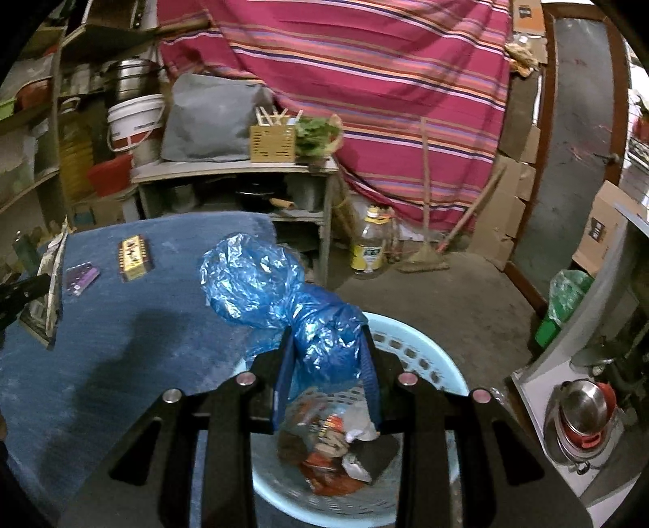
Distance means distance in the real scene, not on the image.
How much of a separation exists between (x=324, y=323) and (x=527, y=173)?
5.192 feet

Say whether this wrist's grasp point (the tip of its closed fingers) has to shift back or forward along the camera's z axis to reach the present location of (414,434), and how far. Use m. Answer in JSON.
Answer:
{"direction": "back", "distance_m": 0.081}

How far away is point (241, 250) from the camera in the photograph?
154 millimetres

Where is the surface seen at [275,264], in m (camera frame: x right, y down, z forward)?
(-0.030, -0.001, 0.145)

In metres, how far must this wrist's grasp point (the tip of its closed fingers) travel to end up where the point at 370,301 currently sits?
0.97

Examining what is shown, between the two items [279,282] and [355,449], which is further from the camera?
[355,449]

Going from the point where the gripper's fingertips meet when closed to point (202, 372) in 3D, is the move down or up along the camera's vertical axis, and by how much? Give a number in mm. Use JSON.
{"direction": "down", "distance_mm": 73}

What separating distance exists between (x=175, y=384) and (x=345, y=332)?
8.10 inches

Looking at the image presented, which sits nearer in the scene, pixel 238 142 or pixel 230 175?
pixel 238 142

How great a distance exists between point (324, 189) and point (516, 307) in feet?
3.88

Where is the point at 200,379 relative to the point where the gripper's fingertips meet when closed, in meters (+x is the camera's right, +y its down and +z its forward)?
(-0.127, 0.077, 0.083)

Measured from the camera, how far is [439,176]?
1.20 meters

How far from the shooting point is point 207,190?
93.2 centimetres

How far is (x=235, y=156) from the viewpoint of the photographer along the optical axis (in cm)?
79.1

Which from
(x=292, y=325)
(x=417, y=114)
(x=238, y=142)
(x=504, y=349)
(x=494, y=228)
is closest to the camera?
(x=292, y=325)

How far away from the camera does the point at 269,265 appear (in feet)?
0.48

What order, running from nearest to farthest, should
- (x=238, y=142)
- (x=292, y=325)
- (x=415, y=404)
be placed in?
1. (x=415, y=404)
2. (x=292, y=325)
3. (x=238, y=142)

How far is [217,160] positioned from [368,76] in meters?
0.77

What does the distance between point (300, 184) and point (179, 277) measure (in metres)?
0.63

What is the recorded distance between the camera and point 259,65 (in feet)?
2.69

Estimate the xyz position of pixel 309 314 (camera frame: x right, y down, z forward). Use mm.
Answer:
(-8, 23, 118)

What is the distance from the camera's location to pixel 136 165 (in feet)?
2.64

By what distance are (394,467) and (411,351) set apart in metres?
0.19

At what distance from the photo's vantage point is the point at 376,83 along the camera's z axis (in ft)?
2.98

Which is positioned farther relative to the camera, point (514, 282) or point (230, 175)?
point (514, 282)

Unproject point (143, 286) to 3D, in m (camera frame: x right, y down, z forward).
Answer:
(-0.287, 0.032, 0.318)

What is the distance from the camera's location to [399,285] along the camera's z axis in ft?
3.84
